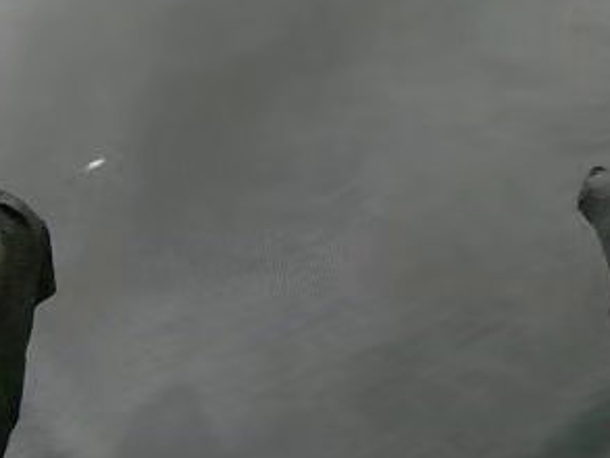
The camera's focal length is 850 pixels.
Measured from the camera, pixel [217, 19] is 0.239 meters away.
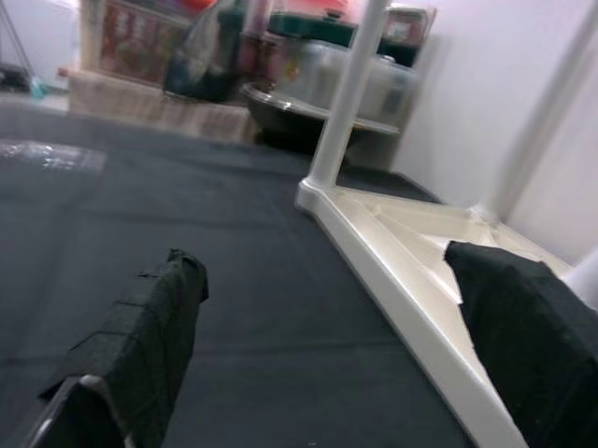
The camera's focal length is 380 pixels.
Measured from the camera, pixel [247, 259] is 0.402 meters away.
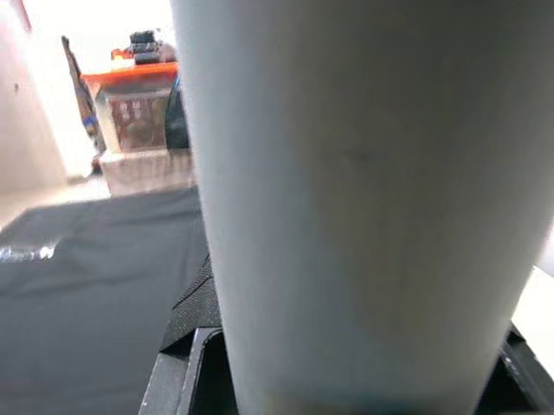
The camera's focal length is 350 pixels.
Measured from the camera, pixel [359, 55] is 0.035 meters away.
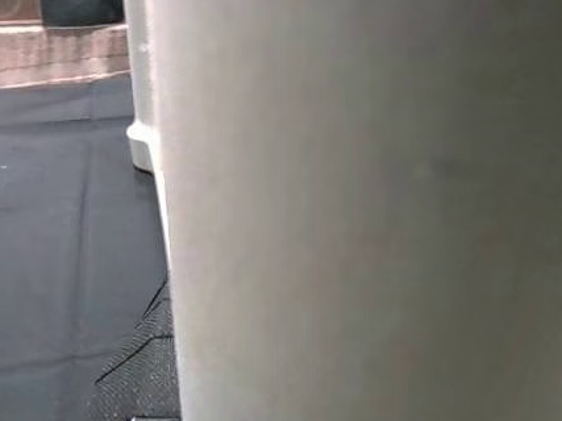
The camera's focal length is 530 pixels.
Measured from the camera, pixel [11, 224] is 0.445 meters away.
